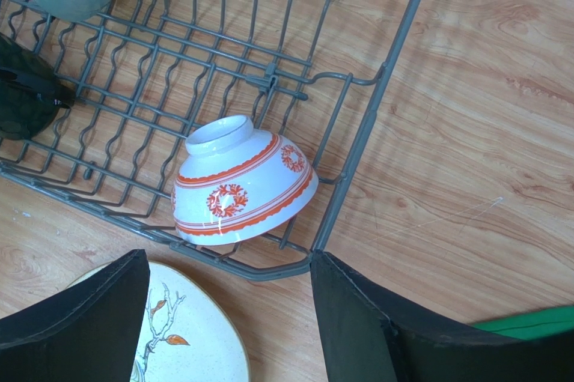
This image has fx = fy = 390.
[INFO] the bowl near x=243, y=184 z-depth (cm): 25
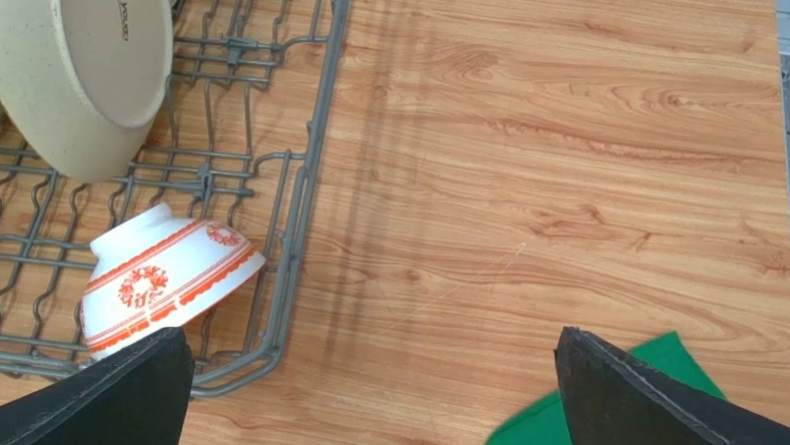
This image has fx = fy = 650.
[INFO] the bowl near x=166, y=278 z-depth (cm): 33
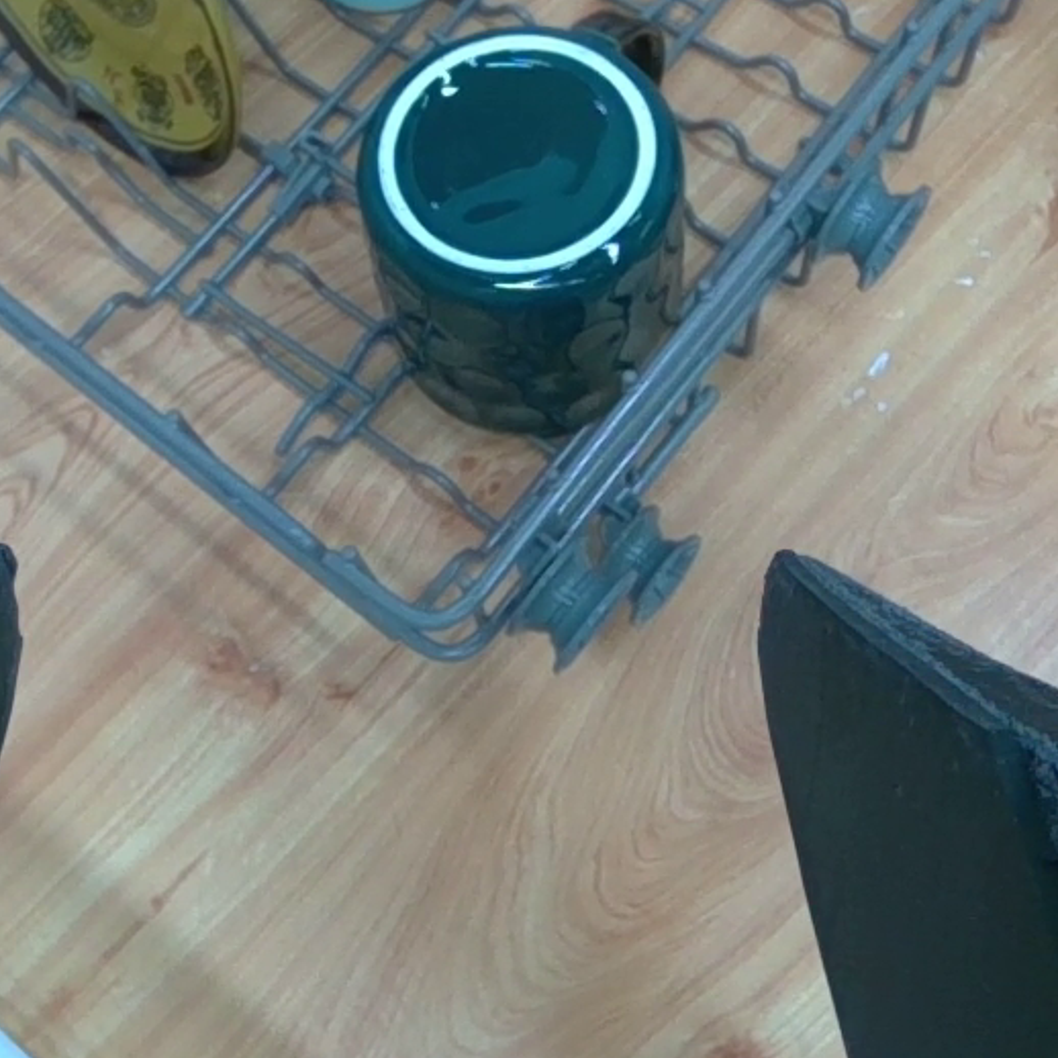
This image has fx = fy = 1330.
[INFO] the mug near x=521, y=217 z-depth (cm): 33
